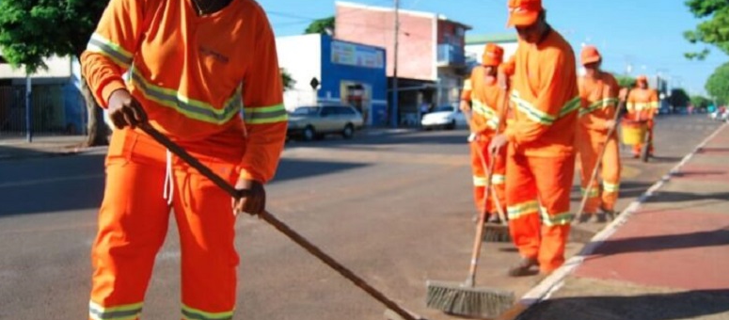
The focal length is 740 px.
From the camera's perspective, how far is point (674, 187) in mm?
10635

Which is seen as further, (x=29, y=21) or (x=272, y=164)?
(x=29, y=21)

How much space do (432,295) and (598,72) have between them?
4.54 metres

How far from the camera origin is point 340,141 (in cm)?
2619

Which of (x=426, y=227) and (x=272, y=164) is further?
(x=426, y=227)

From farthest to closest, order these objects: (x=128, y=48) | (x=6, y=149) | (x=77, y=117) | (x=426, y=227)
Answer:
(x=77, y=117) > (x=6, y=149) > (x=426, y=227) > (x=128, y=48)

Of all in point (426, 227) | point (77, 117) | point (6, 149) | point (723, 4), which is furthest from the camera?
point (77, 117)

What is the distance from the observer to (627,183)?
1249cm

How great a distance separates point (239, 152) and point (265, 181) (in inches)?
7.7

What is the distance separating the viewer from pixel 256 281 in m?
5.32

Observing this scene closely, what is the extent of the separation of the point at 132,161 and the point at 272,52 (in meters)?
0.71

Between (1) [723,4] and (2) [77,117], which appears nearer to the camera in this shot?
(1) [723,4]

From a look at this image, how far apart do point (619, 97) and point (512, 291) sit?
4.58 metres

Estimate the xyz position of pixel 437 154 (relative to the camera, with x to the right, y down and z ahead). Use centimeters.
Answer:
(185, -13, 1874)

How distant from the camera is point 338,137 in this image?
29.1 metres

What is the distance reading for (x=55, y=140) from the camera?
23.4 m

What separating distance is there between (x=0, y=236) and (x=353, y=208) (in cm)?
390

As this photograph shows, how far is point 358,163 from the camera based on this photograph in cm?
1583

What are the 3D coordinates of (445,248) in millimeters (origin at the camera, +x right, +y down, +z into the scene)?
(738, 802, 6769)

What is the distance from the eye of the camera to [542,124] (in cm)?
507

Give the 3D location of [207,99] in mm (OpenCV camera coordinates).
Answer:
(-598, -231, 2826)

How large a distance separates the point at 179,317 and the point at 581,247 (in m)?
3.77

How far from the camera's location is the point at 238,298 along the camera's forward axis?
4866mm
